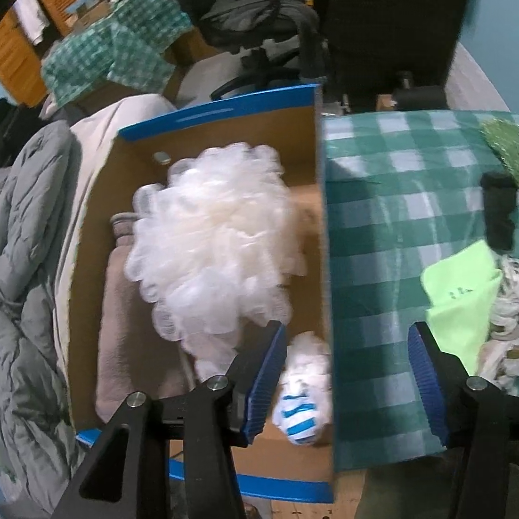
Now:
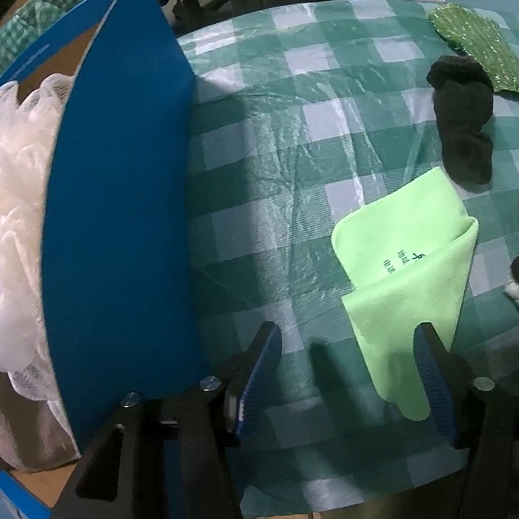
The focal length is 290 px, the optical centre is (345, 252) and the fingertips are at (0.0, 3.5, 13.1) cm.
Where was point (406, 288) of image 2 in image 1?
[461, 307]
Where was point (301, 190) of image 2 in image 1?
[405, 248]
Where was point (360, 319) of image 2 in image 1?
[435, 324]
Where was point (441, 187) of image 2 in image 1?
[483, 251]
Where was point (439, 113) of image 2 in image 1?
[485, 206]
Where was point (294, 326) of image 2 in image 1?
[397, 326]
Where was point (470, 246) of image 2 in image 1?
[497, 286]
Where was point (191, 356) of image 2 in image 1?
[329, 342]
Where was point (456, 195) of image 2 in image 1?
[491, 256]
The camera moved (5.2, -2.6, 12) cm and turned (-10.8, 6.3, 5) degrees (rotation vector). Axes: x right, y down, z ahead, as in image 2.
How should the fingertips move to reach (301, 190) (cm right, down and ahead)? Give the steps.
In image 1: (405, 248)
Lens distortion: small
Corrected for the turn = (405, 248) rotated by (10.8, -6.3, -5) degrees = (370, 189)
Shift in x = 370 - 301 = 69 px
Pixels from centre = 370 - 345 = 25 px
Depth = (focal length * move right - pixels from centre * move ahead) / shift = (290 * 5.2 - 25 * 12) / 69 = (1508 - 300) / 69 = 1208 / 69 = 17.5 cm
Right of the camera ≈ -2.7 cm
Down from the camera ≈ -3.9 cm
Offset = (right, down, depth) - fingertips = (-2.7, -3.9, 17.5) - (0.0, 3.5, 13.1) = (-2.7, -7.4, 4.4) cm
Between the fingers? no
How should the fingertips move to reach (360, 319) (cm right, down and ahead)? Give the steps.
In image 1: (435, 324)
Lens distortion: small
Corrected for the turn = (435, 324) rotated by (10.8, -6.3, -5) degrees = (402, 260)
Shift in y = 260 - 319 = -59 px
Pixels from centre = 260 - 252 = 8 px
Depth = (focal length * move down - pixels from centre * move ahead) / shift = (290 * (-2.6) - 8 * 12) / (-59) = (-754 - 96) / (-59) = -850 / (-59) = 14.4 cm
Right of the camera = (x - centre x) * depth / focal length = (360 - 345) * 14.4 / 290 = 0.7 cm
Down from the camera = (y - centre y) * depth / focal length = (319 - 252) * 14.4 / 290 = 3.3 cm
Offset = (right, down, depth) - fingertips = (0.7, 3.3, 14.4) - (0.0, 3.5, 13.1) = (0.7, -0.2, 1.3) cm
Between the fingers? maybe
